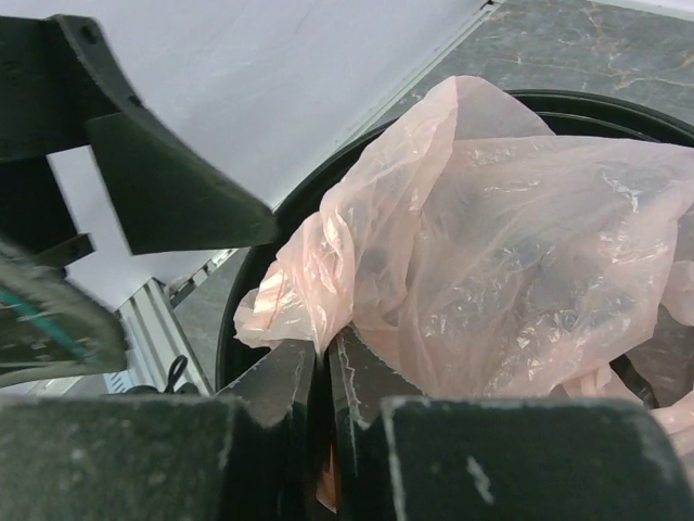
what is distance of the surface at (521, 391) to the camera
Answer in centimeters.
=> 14.6
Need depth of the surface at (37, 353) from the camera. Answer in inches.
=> 4.3
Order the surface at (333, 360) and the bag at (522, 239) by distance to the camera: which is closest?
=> surface at (333, 360)
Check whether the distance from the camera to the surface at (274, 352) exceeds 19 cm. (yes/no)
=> No.
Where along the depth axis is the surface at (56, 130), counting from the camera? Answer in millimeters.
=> 182
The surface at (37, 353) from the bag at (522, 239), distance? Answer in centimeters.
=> 14.5
